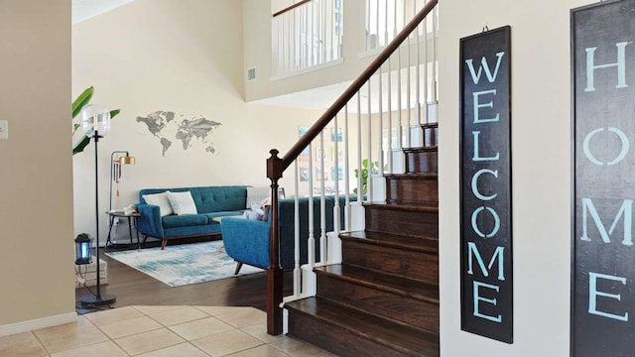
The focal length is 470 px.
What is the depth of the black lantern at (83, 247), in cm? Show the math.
Edge pixels: (82, 233), (84, 264)
True span ≈ 28.5 cm
Span in pixels = √((84 − 82)² + (264 − 233)²) = 31 px
Depth = focal length × true span / span in pixels = 470 × 28.5 / 31 = 432.1 cm
